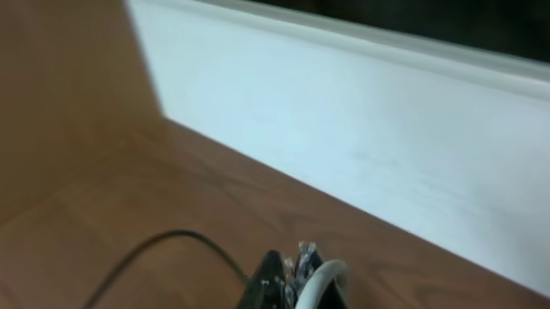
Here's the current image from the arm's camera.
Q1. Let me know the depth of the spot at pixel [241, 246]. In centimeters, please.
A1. roughly 83.4 cm

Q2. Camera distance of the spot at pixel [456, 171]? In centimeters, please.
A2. roughly 66.3 cm

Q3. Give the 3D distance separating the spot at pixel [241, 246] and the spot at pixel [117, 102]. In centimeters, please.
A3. roughly 51.0 cm

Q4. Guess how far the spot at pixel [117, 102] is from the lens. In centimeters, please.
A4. roughly 106.0 cm

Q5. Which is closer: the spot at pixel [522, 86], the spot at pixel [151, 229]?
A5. the spot at pixel [522, 86]

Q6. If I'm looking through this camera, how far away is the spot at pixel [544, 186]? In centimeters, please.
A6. roughly 58.3 cm

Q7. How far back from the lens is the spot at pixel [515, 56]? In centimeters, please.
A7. roughly 53.9 cm

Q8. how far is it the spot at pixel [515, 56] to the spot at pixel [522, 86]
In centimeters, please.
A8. roughly 4.8 cm

